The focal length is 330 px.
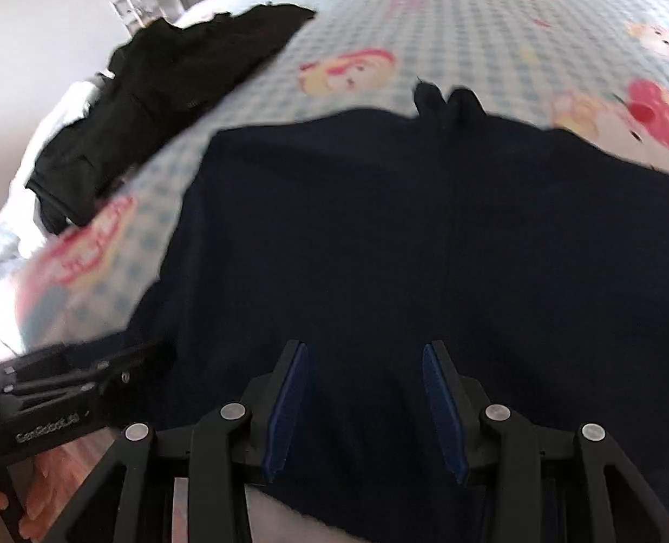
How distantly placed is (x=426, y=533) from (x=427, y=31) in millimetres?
488

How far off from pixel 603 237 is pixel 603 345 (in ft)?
0.201

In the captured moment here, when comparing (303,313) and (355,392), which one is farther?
(303,313)

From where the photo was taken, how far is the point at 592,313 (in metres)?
0.115

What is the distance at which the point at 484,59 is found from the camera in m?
0.267

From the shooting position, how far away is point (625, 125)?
0.176m

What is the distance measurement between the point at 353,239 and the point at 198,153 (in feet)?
0.670

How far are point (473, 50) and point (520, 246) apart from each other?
0.276 m

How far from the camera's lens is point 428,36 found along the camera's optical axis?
0.326 meters

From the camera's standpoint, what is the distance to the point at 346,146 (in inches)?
8.53

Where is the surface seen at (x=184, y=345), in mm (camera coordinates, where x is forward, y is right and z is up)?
(170, -85, -42)

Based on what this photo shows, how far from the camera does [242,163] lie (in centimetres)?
24.2

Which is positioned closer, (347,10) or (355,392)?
(355,392)

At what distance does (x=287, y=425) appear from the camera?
0.084 meters

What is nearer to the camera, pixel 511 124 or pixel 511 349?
pixel 511 349

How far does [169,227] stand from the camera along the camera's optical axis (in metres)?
0.244

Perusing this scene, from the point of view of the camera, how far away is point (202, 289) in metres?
0.189

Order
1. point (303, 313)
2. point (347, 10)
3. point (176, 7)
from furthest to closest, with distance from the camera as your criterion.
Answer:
point (176, 7)
point (347, 10)
point (303, 313)

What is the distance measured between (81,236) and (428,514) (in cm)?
35.7

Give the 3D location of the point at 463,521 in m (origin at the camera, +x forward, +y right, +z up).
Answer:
(0.096, 0.048, -0.099)

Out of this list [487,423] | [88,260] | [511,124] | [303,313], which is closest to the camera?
[487,423]

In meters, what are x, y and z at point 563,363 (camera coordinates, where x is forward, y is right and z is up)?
(0.111, 0.094, -0.040)

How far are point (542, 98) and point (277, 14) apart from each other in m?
0.527
